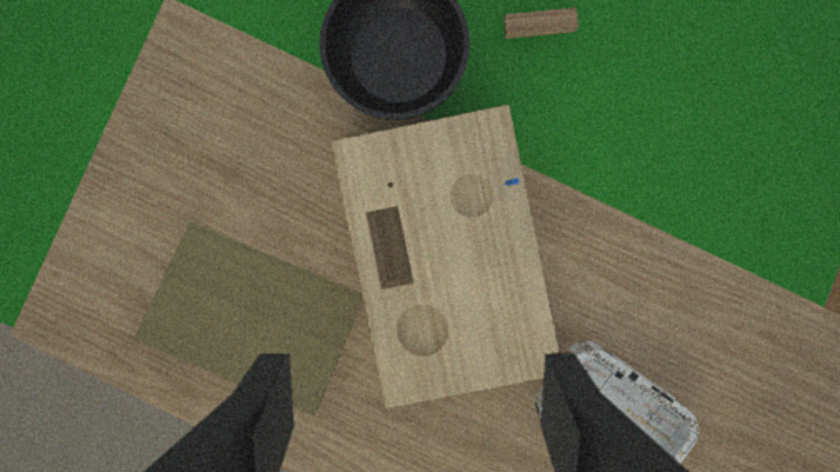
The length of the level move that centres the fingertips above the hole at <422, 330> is 43 mm.
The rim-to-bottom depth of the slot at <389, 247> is 40 mm.
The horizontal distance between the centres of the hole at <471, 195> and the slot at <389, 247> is 69 mm.
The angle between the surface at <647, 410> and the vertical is 90°.
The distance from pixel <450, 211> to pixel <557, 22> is 165 mm.
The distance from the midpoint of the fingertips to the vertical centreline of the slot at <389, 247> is 39 mm.
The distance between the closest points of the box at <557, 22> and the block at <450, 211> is 58 mm.
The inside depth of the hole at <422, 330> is 7 mm.
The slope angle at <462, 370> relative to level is 0°.
